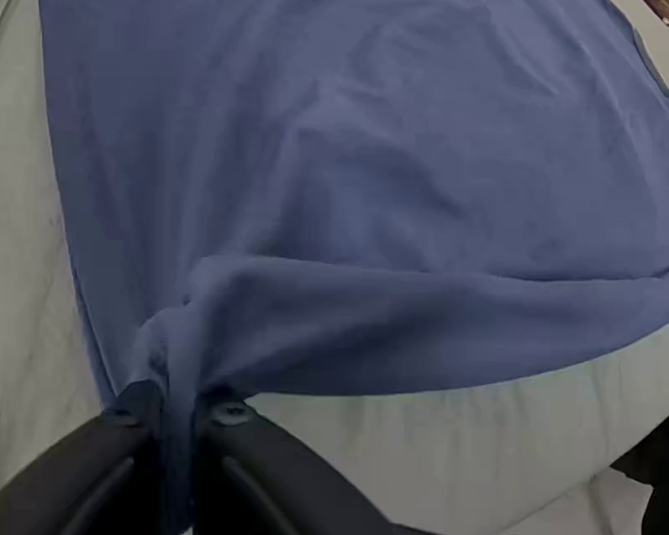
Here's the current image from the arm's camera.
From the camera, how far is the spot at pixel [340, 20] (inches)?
11.5
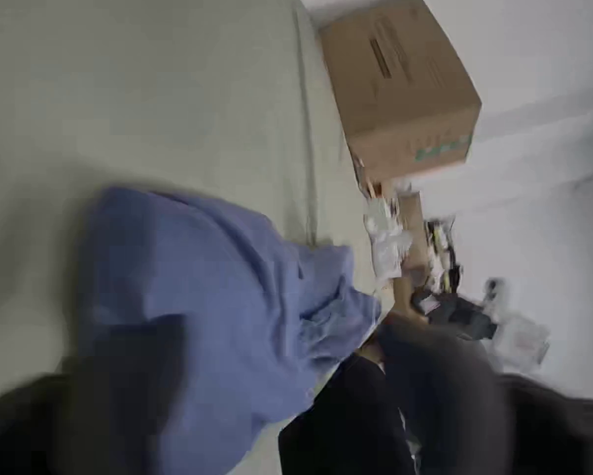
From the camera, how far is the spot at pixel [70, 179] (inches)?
3.9
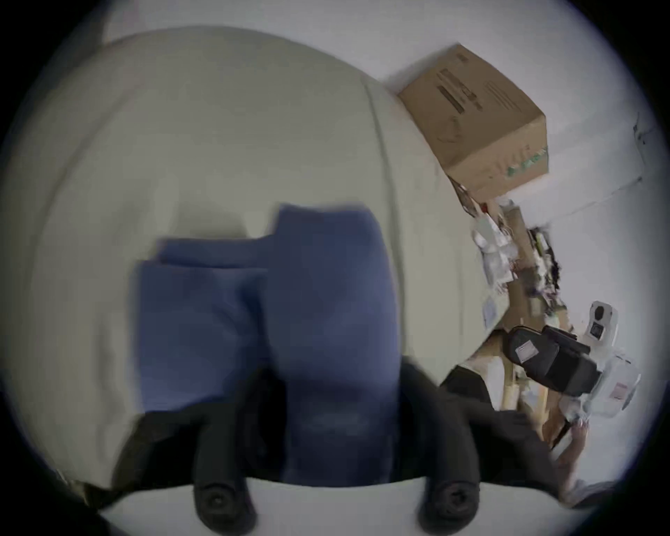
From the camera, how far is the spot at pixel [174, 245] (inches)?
4.2
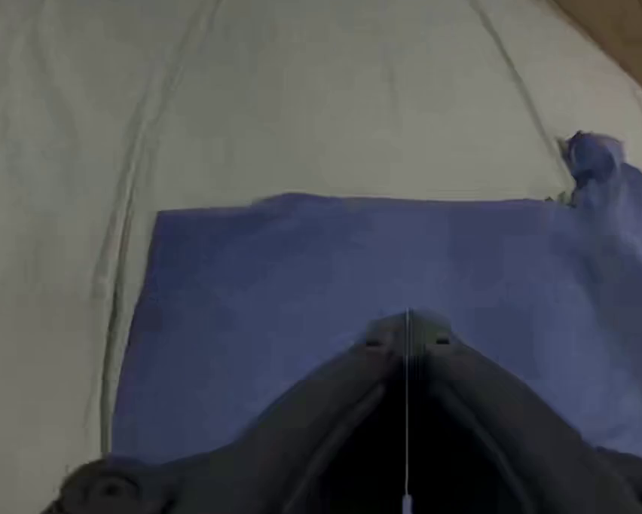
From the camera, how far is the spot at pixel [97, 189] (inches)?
14.0
